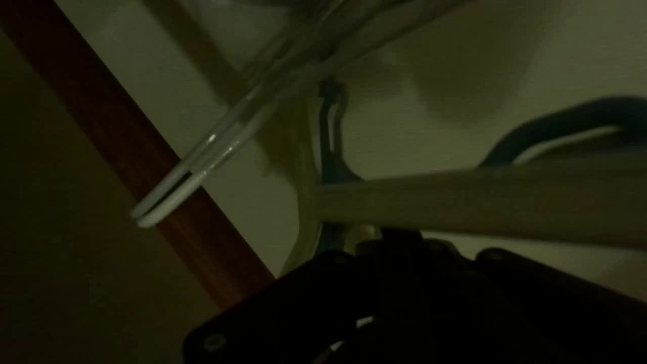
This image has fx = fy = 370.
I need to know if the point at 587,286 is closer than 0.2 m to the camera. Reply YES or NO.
YES
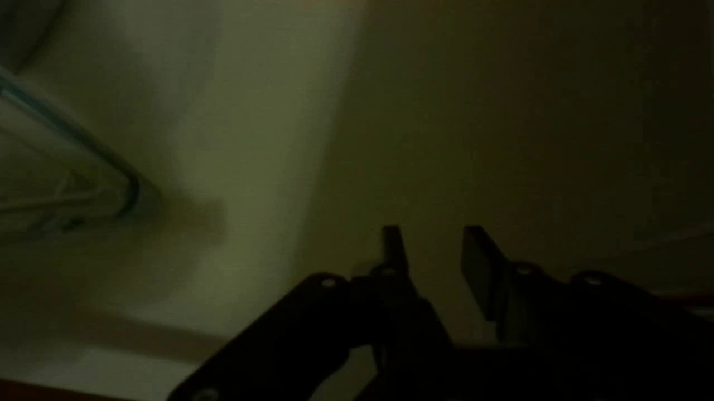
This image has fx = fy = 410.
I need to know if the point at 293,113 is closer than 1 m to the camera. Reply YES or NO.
YES
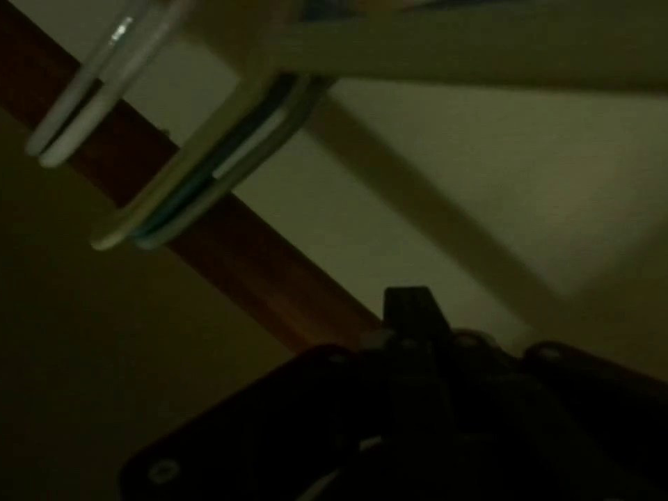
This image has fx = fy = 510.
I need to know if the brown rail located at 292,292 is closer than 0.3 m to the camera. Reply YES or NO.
YES
